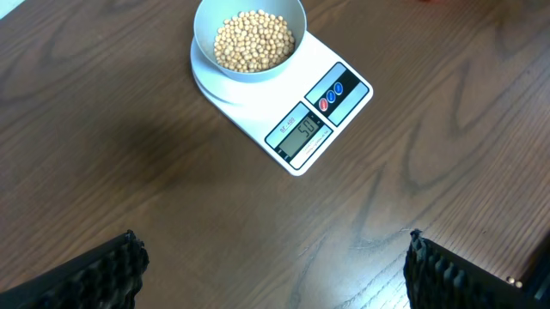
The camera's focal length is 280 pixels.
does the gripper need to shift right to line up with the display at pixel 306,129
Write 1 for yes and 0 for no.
1
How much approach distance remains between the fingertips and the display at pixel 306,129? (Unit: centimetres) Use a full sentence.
The forward distance from the fingertips along the approach axis to the display at pixel 306,129 is 24.8 cm.
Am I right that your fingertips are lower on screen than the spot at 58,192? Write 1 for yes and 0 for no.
1.
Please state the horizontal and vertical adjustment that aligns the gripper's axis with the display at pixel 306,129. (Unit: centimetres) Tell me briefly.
You'd move 3.6 cm to the right and 4.9 cm down.
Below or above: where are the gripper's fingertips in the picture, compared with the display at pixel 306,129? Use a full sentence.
The gripper's fingertips appear below the display at pixel 306,129 in the picture.
